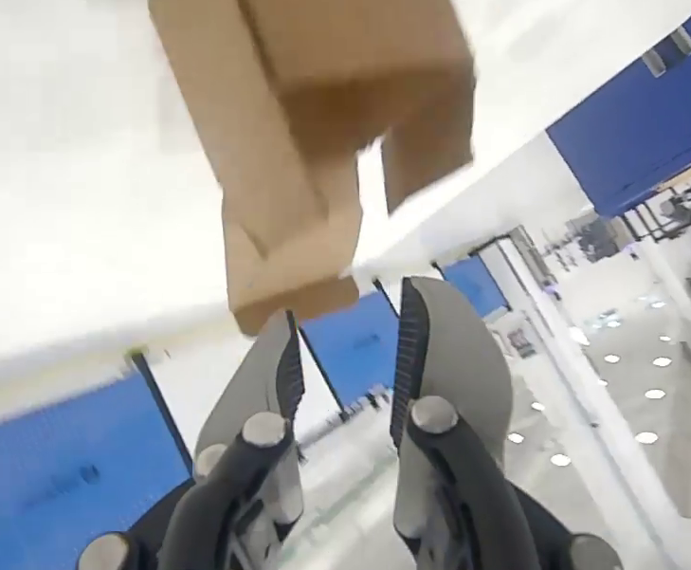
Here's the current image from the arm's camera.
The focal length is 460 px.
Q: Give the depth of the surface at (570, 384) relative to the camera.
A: 4.75 m
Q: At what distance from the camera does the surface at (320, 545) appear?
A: 4.48 m
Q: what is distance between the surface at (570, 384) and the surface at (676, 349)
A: 2.38 m
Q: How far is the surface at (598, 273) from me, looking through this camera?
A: 6.20 m
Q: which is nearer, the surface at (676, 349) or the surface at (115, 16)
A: the surface at (115, 16)
